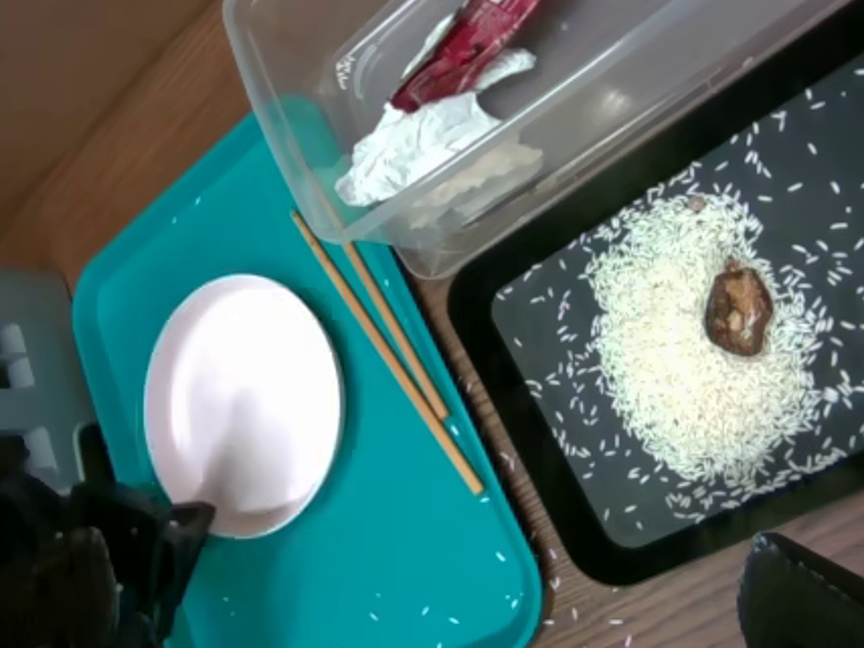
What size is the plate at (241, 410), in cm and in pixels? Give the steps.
Real size ~ 18.7 cm
Edge pixels: (242, 276), (242, 537)
Size in pixels = 537 - 276 = 261 px
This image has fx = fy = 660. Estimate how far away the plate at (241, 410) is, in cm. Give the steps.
Distance = focal length * real size / size in pixels = 660 * 18.7 / 261 = 47.3 cm
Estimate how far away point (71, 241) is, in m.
0.608
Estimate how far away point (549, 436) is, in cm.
37.7
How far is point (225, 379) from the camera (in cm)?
49.5
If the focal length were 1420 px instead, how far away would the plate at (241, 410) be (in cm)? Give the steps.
Distance = focal length * real size / size in pixels = 1420 * 18.7 / 261 = 101.7 cm
